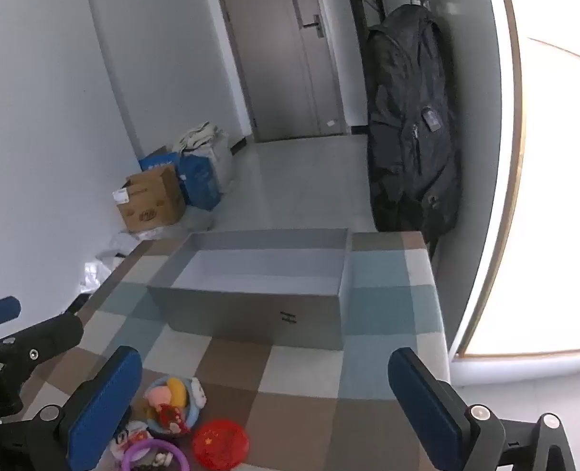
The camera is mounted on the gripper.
Operator: How much distance separates the camera from the spot at column 342, row 160?
[A] 3.3 m
[B] 1.9 m
Robot: B
Operator: what is distance of the spot at column 85, row 63 to the camera
[A] 0.5 m
[B] 0.9 m
Robot: B
Operator: Check whether the distance from the camera to the spot at column 459, row 466 exceeds 0.091 m.
[A] Yes
[B] No
Robot: B
Operator: How far is the spot at column 258, row 82 to the spot at column 342, row 160?
[A] 1.9 m
[B] 3.3 m
[C] 1.1 m
Robot: C
